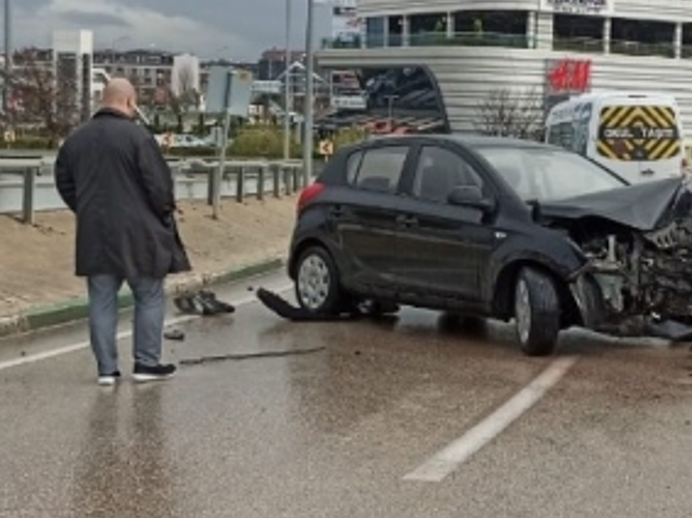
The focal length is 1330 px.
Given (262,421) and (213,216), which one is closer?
(262,421)

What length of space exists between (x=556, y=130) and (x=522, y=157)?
23.8 metres

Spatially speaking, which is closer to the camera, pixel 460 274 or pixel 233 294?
pixel 460 274

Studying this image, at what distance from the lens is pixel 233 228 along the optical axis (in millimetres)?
22402

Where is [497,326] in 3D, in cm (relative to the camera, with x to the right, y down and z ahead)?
(138, 61, 1206)

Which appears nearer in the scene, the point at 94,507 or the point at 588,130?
the point at 94,507

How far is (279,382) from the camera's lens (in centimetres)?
917

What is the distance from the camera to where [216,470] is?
6693mm

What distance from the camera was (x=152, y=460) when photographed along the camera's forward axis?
693cm

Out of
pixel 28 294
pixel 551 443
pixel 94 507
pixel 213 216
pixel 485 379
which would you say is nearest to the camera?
pixel 94 507

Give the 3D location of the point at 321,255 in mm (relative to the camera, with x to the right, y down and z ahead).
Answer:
(-215, -35, 12293)

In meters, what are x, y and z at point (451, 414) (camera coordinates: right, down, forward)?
(0.63, 0.93, 7.99)

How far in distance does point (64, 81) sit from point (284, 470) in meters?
65.0

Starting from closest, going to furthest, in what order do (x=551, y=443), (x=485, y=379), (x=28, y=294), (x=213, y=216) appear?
(x=551, y=443)
(x=485, y=379)
(x=28, y=294)
(x=213, y=216)

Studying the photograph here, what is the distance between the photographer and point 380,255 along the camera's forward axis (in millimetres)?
11592

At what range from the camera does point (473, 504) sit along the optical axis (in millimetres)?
5954

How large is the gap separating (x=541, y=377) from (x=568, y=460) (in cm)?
249

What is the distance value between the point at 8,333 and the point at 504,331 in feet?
14.0

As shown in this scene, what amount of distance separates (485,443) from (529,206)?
3.48m

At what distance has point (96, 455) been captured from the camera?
7036mm

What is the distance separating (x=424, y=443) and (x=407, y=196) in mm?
4474

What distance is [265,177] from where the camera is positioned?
29.7 m

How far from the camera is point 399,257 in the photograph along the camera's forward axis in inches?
448
